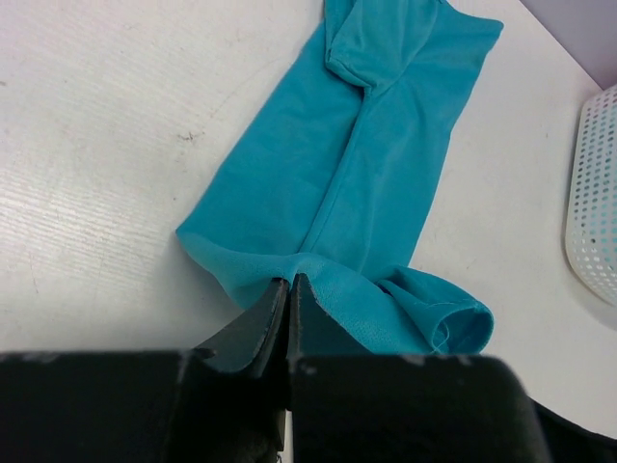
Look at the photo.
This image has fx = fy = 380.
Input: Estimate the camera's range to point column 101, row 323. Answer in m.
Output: About 0.226 metres
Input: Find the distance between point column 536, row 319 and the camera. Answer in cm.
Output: About 45.8 centimetres
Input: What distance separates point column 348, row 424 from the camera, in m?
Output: About 0.029 metres
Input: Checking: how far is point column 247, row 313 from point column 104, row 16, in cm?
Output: About 24.9 centimetres
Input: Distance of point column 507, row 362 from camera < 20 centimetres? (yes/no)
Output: No
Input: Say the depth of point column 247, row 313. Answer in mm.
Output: About 100 millimetres
